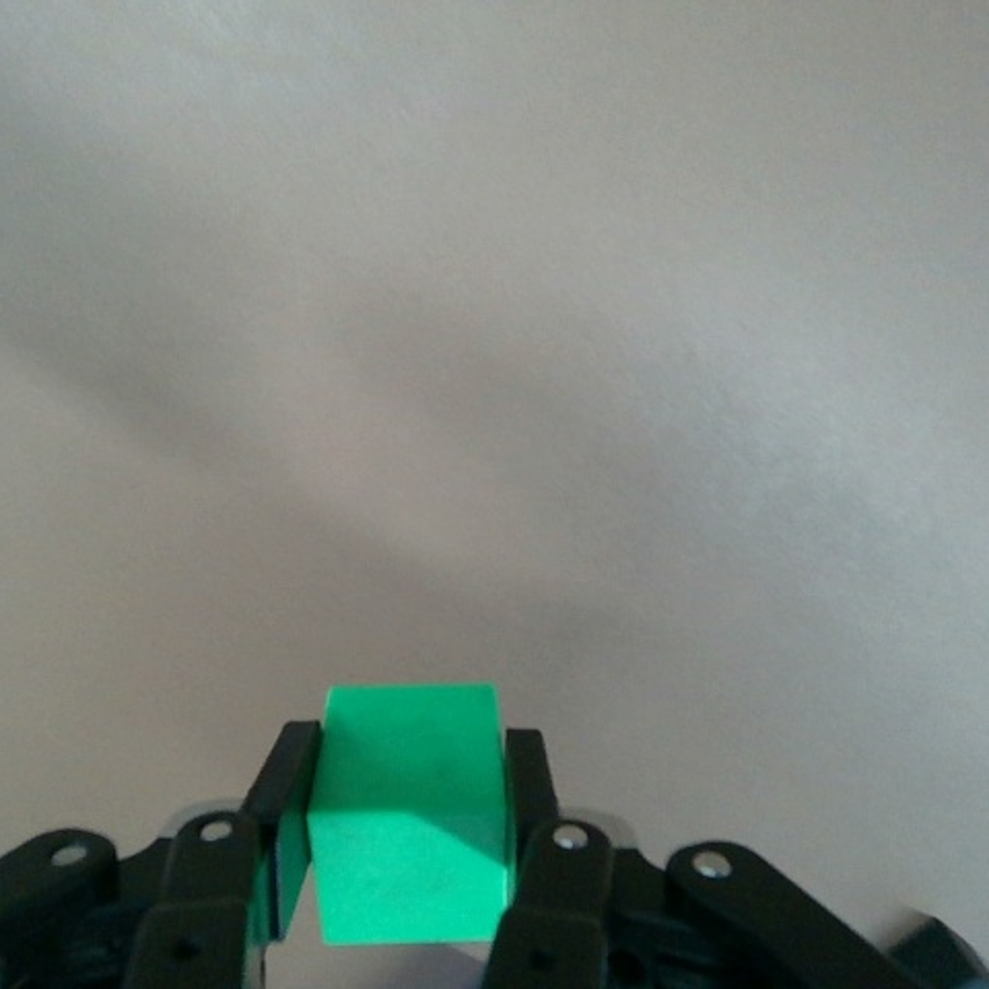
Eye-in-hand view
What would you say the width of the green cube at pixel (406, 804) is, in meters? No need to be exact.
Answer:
0.03 meters.
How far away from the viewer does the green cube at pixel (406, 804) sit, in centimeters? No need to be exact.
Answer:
13 centimeters.
